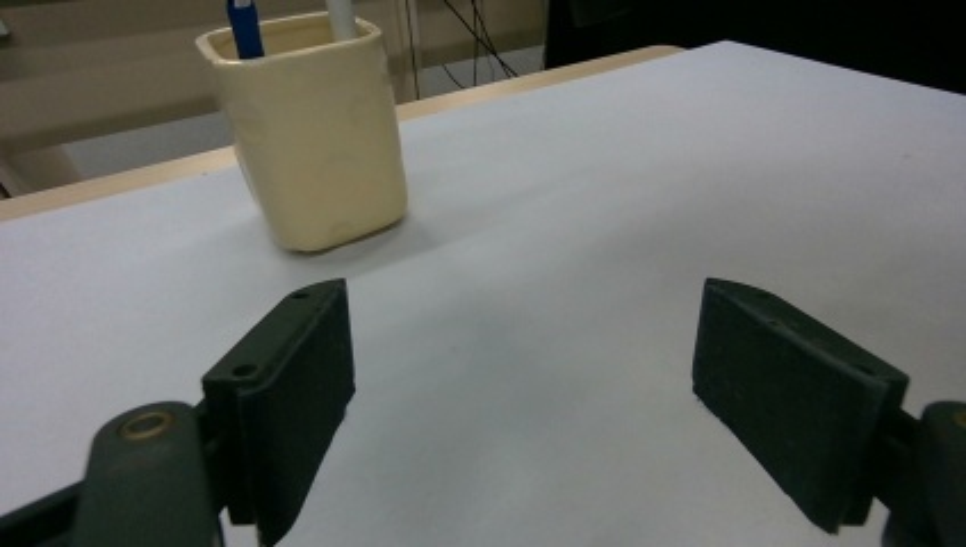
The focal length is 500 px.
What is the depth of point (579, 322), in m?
0.238
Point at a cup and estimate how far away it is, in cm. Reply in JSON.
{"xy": [317, 149], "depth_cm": 24.9}
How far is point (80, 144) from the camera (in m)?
1.654
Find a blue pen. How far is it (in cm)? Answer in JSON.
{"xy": [242, 23], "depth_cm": 21.2}
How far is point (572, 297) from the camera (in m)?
0.251
